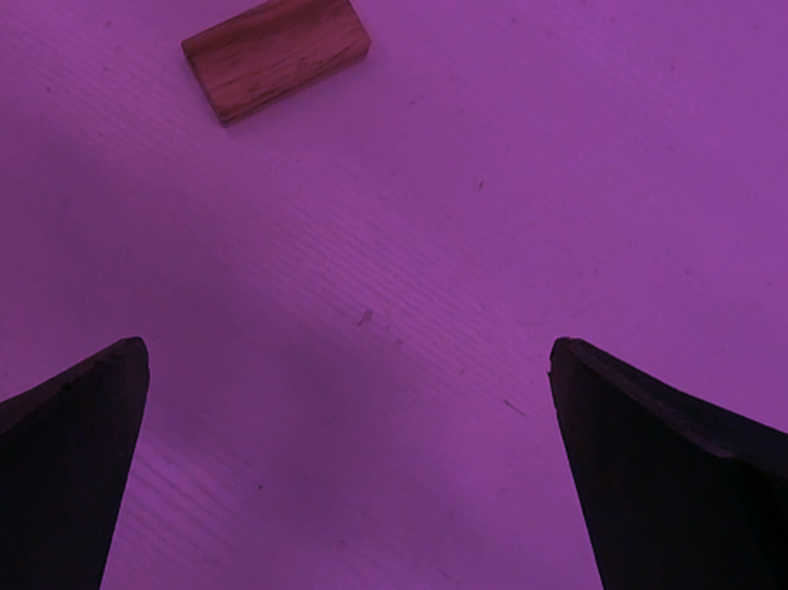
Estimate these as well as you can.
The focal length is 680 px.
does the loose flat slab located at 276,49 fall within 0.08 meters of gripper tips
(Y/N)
N
